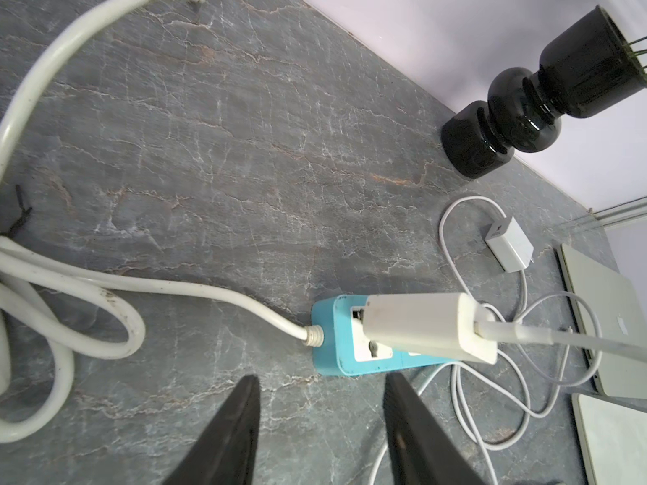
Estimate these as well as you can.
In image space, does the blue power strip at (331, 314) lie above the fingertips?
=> Yep
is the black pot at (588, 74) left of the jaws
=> Nope
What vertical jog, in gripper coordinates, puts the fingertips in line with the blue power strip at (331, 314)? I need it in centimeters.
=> down 5
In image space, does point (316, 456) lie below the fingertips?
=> Yep
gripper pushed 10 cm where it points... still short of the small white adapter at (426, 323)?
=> Nope
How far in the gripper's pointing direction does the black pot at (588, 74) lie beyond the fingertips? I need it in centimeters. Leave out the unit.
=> 25
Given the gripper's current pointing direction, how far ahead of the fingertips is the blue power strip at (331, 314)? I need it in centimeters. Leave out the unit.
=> 9
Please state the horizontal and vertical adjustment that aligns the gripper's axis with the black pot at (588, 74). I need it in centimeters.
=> right 27 and up 9
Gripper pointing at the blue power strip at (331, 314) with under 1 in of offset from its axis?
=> Nope
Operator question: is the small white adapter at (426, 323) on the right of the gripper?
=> Yep
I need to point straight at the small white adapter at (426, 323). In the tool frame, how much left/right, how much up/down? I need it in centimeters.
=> right 6 and down 3
